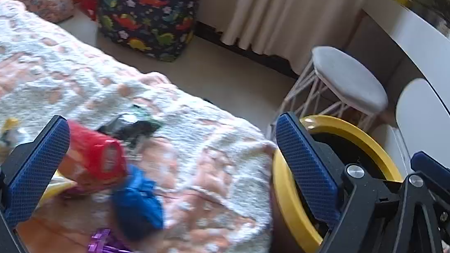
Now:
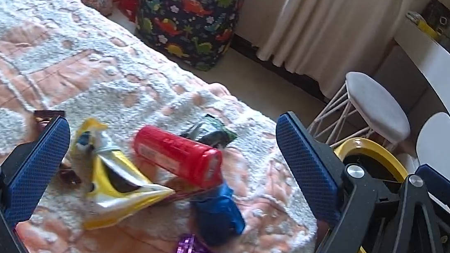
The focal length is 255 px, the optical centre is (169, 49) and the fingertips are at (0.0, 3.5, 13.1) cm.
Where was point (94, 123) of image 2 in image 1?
[13, 122]
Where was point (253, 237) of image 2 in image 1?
[181, 232]
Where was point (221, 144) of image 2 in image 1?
[143, 134]
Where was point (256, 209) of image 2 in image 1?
[183, 202]
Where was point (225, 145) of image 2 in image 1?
[149, 135]
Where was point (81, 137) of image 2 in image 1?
[3, 135]
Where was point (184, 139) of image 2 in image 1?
[88, 131]
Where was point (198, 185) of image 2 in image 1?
[99, 177]
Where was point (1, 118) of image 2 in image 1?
out of view
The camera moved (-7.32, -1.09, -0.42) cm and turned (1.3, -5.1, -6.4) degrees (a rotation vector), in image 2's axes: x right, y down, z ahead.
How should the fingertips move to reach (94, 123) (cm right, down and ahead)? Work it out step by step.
In image 1: (13, 122)
Lens distortion: too large to triangulate
Depth ≈ 22.7 cm
Right of the camera ≈ -7.2 cm
Down from the camera ≈ 7.0 cm
From the fingertips = (right, down, depth) - fingertips = (-7.2, 7.0, 22.7) - (0.0, 3.5, 13.1) = (-7.2, 3.5, 9.6) cm
Is that point where the fingertips would close? no
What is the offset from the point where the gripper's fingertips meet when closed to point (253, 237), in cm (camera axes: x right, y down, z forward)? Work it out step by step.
In image 1: (181, 232)
Lens distortion: too large to triangulate
Depth ≈ 18.8 cm
Right of the camera ≈ 8.2 cm
Down from the camera ≈ 18.3 cm
From the fingertips = (right, down, depth) - fingertips = (8.2, 18.3, 18.8) - (0.0, 3.5, 13.1) = (8.2, 14.8, 5.7) cm
Is that point where the fingertips would close? no
